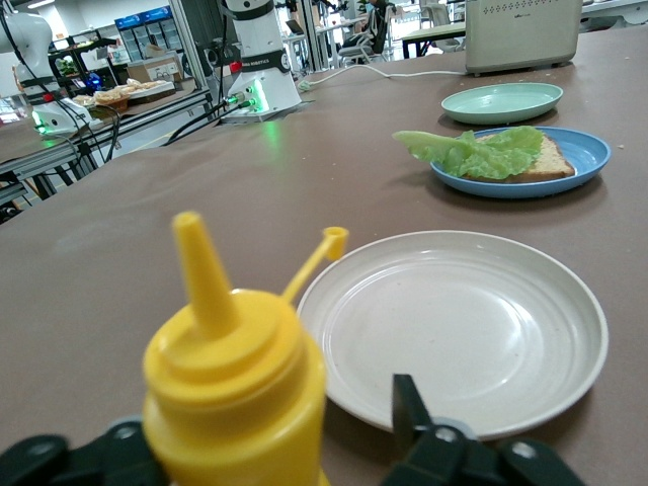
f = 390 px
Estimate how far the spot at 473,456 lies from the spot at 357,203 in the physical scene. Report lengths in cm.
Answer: 40.2
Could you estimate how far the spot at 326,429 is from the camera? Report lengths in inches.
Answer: 9.1
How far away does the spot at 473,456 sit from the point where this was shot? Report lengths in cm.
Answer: 10.3
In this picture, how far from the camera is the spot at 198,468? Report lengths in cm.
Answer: 9.6
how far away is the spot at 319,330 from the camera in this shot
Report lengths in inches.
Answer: 11.4
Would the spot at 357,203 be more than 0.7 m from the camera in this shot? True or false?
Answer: False
